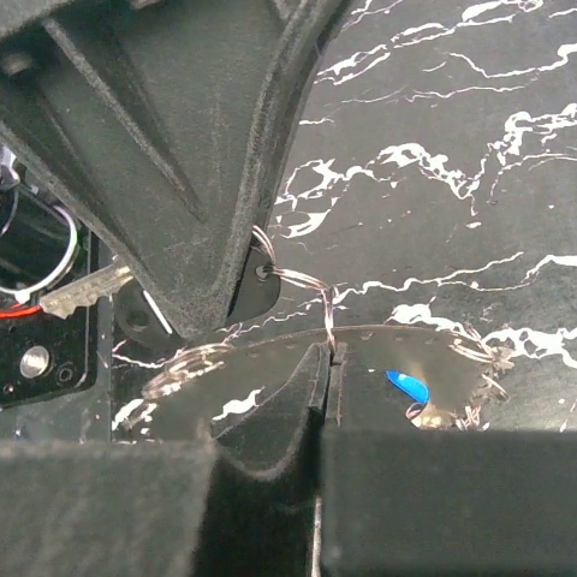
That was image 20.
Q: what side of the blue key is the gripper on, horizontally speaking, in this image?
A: left
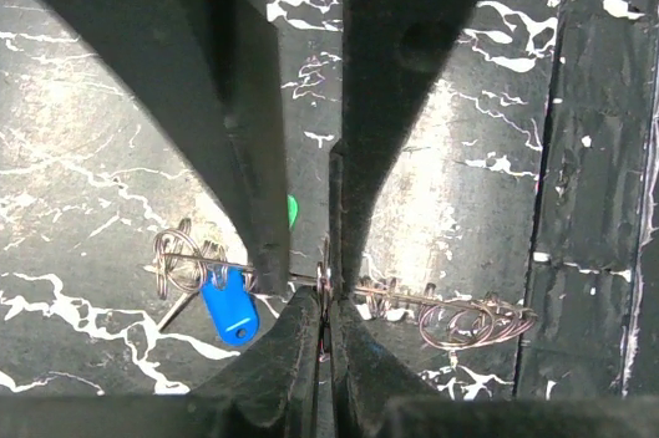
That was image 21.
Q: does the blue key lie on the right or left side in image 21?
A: left
